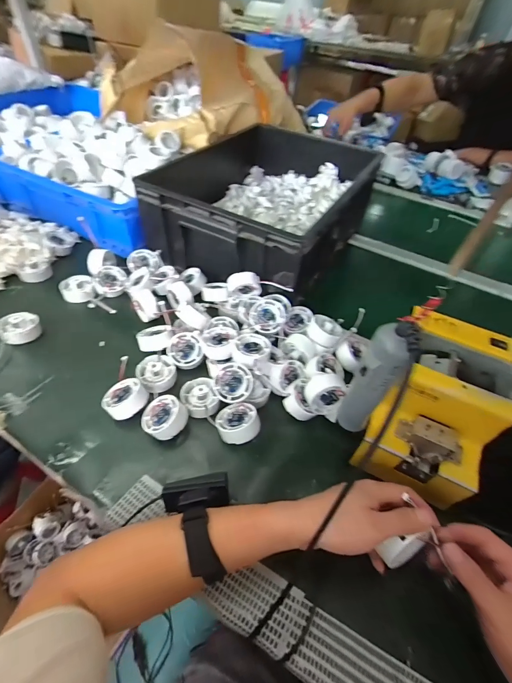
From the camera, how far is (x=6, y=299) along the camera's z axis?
1.991ft

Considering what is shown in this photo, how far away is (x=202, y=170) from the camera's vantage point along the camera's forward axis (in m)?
1.102

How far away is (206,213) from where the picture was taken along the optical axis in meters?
0.542

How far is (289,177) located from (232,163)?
11.19 inches

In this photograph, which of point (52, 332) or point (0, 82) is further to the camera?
point (0, 82)

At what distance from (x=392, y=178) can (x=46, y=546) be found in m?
1.436

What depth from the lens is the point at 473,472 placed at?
361 millimetres

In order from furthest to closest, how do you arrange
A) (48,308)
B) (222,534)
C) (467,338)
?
(48,308) → (467,338) → (222,534)

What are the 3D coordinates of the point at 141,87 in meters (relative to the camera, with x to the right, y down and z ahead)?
(-0.310, -0.689, 0.891)

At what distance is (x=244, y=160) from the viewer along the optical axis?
1035 millimetres

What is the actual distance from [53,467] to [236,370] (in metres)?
0.256

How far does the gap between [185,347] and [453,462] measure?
1.255 ft

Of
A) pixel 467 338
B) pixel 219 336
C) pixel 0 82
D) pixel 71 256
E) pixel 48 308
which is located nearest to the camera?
pixel 467 338

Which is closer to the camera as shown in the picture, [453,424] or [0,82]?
[453,424]

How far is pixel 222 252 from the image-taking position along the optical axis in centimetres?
60.0

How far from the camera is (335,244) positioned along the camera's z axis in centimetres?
77.3

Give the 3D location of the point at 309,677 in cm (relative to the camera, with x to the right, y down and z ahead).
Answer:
(4.8, 30.5, 29.8)

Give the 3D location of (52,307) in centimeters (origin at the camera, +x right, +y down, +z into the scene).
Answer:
(-36.6, -6.1, 59.1)

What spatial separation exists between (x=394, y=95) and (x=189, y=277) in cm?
105.9

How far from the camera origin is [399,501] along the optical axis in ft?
1.075

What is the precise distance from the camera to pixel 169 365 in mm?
505

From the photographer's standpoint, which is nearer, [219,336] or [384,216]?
[219,336]

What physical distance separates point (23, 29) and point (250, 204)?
1.530 meters
